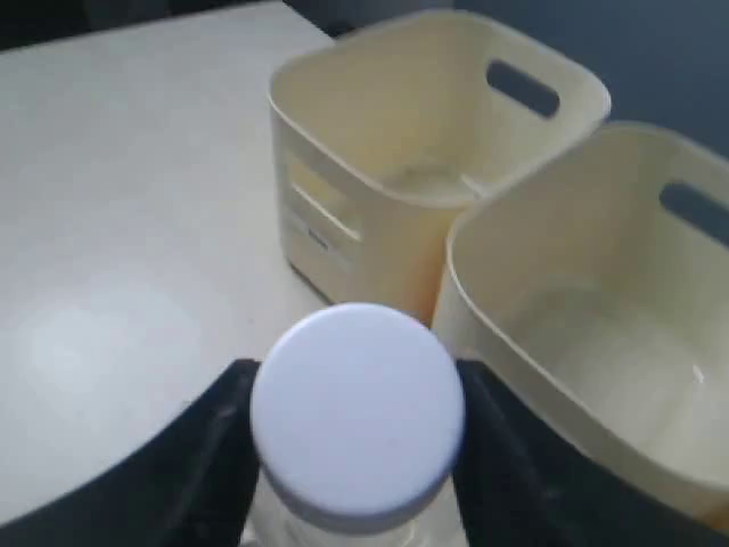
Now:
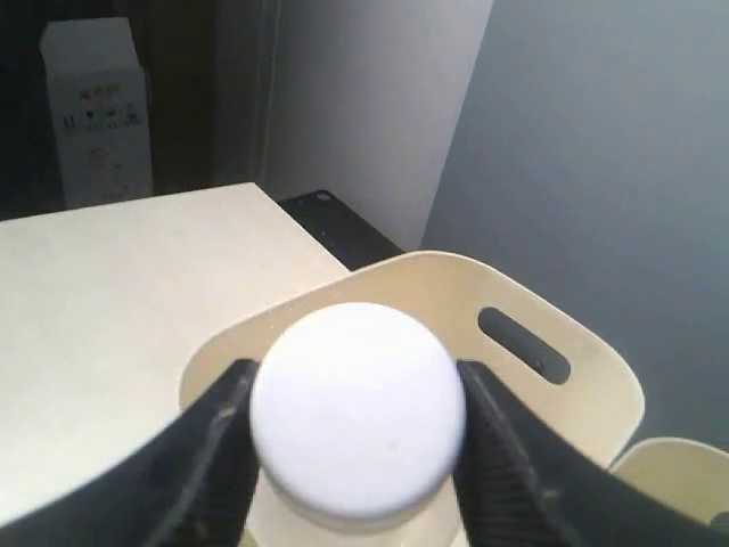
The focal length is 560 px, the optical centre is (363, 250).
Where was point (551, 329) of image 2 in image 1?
[547, 71]
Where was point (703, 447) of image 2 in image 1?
[653, 132]
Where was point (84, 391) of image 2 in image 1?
[179, 151]
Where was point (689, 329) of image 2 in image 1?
[679, 109]
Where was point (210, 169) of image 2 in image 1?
hidden
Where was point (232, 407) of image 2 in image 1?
on the gripper
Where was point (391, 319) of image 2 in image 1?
moved
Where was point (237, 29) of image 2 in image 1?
out of view
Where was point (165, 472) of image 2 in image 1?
on the gripper
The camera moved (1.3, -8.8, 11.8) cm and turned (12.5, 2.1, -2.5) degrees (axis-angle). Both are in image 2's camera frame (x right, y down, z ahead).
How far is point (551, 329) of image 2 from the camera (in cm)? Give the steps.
In image 1: (547, 71)
Lens distortion: small
With the camera's turn undone = (547, 71) rotated by (-12.5, -2.1, 2.5) degrees = (522, 207)
Parallax in y = 207 - 329 = -122 px
Pixels from centre = 207 - 250 = -43 px
Depth = (focal length * move down - pixels from centre * move ahead) / parallax = (560 * (-8.8) - (-43) * 11.8) / (-122) = (-4928 - (-507.4)) / (-122) = -4420.6 / (-122) = 36.2 cm
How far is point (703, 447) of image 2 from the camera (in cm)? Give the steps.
In image 1: (653, 132)
Lens distortion: small
With the camera's turn undone = (653, 132) rotated by (-12.5, -2.1, 2.5) degrees = (624, 269)
Parallax in y = 269 - 447 = -178 px
Pixels from centre = 269 - 250 = 19 px
Depth = (focal length * move down - pixels from centre * move ahead) / parallax = (560 * (-8.8) - 19 * 11.8) / (-178) = (-4928 - 224.2) / (-178) = -5152.2 / (-178) = 28.9 cm
